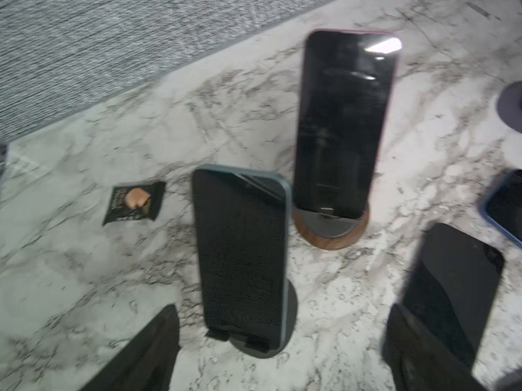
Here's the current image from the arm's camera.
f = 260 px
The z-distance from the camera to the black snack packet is thirty-three centimetres.
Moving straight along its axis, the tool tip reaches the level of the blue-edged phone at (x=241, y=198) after eight centimetres.
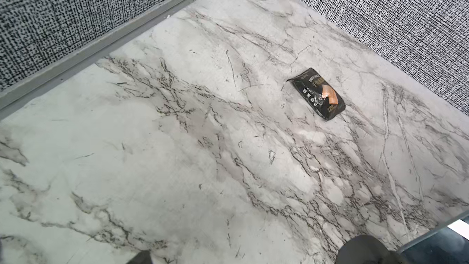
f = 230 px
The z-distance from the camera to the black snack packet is thirty-one centimetres.
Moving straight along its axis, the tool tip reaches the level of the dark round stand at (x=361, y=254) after nine centimetres.
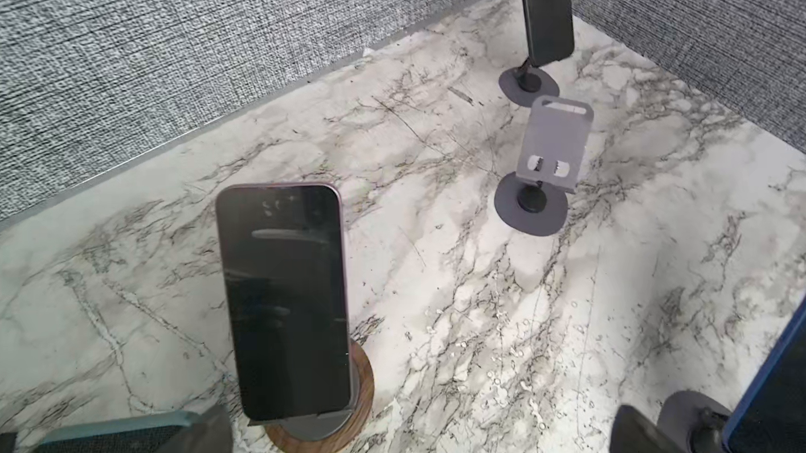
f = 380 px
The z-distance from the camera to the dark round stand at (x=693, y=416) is thirty-two centimetres.
